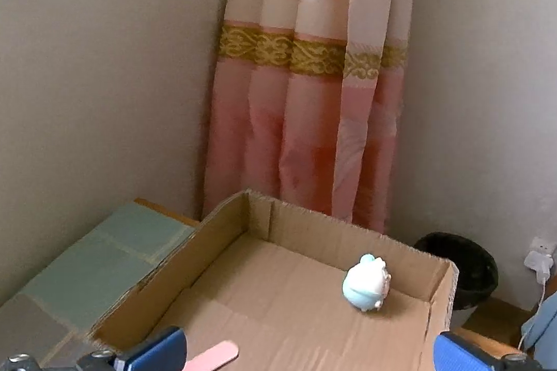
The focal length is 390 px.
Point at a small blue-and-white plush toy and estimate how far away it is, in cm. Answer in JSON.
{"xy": [366, 282], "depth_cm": 37.6}
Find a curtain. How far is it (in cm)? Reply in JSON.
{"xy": [314, 95], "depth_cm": 61.1}
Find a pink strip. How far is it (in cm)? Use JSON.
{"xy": [211, 362], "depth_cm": 32.0}
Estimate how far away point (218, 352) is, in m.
0.329
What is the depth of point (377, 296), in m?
0.378
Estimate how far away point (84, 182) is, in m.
0.441
